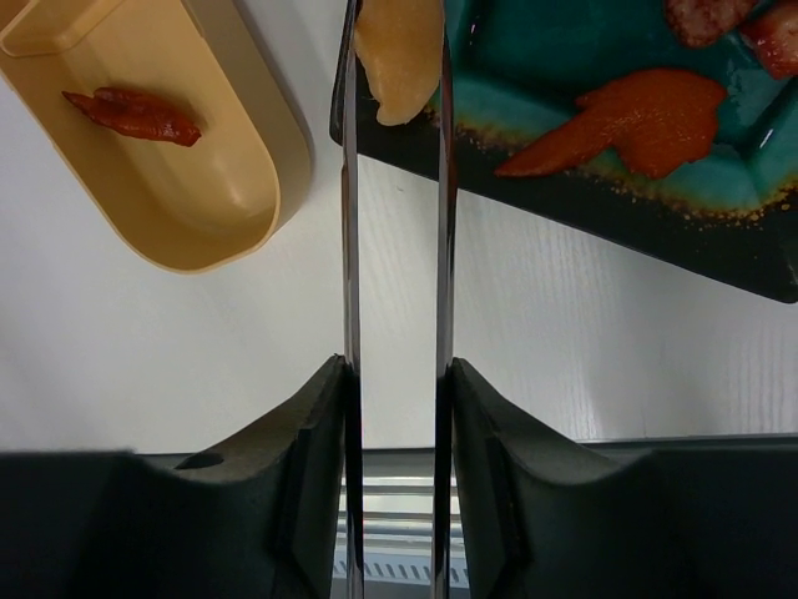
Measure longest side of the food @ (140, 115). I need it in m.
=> 0.06 metres
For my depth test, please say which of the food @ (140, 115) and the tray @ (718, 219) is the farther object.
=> the food
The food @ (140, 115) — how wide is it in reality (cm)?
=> 2 centimetres
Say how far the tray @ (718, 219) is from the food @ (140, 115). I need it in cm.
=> 26 centimetres
